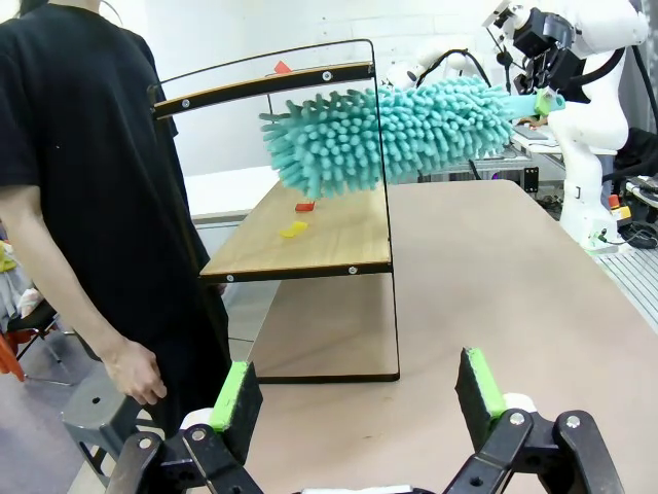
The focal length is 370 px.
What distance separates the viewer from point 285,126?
33.3cm

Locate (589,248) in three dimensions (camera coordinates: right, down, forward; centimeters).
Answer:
(71.8, -1.2, 85.7)

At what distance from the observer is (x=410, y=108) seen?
1.146 feet

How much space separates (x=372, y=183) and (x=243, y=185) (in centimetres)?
109.1

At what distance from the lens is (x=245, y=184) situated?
138.6 cm

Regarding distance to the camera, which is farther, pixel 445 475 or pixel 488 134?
pixel 488 134

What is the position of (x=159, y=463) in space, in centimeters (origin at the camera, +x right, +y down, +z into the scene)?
(-4.8, 6.0, 8.6)

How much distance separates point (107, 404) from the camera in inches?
38.46

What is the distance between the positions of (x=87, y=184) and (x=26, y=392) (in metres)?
1.974

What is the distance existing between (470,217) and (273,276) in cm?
60.5

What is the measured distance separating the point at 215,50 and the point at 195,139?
0.856 meters

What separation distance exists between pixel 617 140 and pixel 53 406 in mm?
2526

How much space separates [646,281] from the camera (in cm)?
69.6

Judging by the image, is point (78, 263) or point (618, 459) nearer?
point (618, 459)

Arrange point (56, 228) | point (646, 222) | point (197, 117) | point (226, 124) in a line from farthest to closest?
point (226, 124) → point (197, 117) → point (646, 222) → point (56, 228)

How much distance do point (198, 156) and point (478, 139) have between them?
7.367 ft

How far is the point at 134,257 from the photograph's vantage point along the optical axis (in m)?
0.536

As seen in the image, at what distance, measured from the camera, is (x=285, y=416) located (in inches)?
15.34

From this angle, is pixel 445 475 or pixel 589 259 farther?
pixel 589 259

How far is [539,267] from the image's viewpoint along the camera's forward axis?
0.596 m

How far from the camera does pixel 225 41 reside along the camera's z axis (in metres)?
2.690

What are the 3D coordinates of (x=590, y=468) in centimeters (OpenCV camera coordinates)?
(6.4, 5.3, 6.4)

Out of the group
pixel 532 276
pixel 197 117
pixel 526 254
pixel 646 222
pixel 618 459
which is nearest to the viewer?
pixel 618 459
